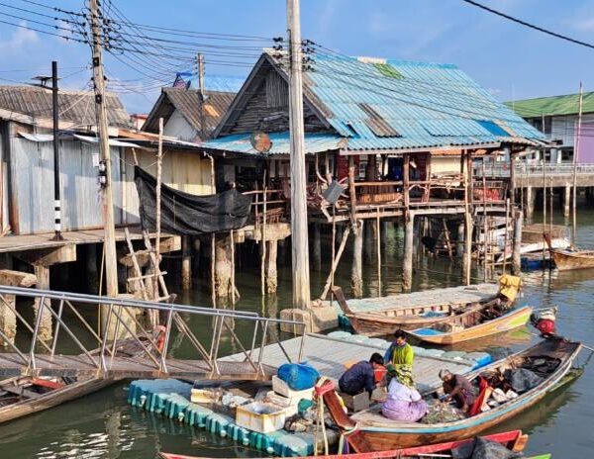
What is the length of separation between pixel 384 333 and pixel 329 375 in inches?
170

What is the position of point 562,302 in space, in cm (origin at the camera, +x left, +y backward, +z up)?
(-876, -2152, -240)

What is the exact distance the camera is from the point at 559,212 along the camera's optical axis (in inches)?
1903

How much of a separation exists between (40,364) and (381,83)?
772 inches

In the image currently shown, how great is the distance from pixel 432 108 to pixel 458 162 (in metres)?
11.7

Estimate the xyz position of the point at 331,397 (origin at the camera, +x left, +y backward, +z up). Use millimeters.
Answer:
(-466, -8898, -2287)

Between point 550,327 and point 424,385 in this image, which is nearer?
point 424,385

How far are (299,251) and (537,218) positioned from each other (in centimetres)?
3333

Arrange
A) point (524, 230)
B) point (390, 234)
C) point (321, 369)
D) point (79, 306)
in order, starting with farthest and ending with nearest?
1. point (390, 234)
2. point (524, 230)
3. point (79, 306)
4. point (321, 369)

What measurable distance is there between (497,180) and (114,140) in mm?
15142

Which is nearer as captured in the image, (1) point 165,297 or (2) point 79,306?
(1) point 165,297

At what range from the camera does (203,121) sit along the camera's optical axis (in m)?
30.7

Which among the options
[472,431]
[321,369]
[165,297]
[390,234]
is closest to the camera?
[472,431]

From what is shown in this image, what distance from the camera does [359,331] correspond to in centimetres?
1630

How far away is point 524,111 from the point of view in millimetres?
57031

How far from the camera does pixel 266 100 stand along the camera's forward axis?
80.5ft

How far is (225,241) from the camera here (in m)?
21.2

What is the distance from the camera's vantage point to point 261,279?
21656 mm

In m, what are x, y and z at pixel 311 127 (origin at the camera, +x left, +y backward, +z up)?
(-0.50, -22.73, 3.57)

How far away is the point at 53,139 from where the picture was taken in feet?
58.7

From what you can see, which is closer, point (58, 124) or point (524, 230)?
point (58, 124)

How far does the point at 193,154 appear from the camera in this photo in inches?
869

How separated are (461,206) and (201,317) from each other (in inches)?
388
